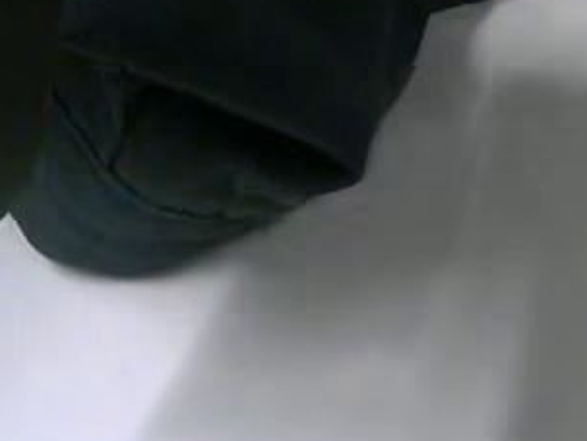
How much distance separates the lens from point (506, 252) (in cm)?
16.8

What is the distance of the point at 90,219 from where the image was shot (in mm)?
165

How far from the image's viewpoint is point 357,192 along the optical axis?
0.191 meters

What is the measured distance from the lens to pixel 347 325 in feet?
0.535

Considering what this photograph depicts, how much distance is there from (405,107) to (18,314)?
0.366ft

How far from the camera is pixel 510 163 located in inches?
7.44

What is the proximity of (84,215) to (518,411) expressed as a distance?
0.096 metres

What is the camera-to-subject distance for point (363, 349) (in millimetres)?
158

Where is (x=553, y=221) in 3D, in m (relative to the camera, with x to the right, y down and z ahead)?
(0.060, 0.000, 0.172)

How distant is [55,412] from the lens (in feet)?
0.537

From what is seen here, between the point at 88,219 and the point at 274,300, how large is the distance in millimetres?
43

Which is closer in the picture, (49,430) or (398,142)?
(49,430)

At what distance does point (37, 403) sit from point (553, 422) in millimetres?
104

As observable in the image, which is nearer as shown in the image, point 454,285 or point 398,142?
point 454,285

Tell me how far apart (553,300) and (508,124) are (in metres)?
0.061

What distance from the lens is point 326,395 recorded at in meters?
0.153

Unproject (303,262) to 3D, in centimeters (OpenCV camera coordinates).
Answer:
(0.2, 0.9, 17.8)

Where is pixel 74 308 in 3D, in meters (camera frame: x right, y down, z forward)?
(-0.049, 0.020, 0.181)

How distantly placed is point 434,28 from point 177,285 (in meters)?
0.120

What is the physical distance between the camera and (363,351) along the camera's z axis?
0.517 feet
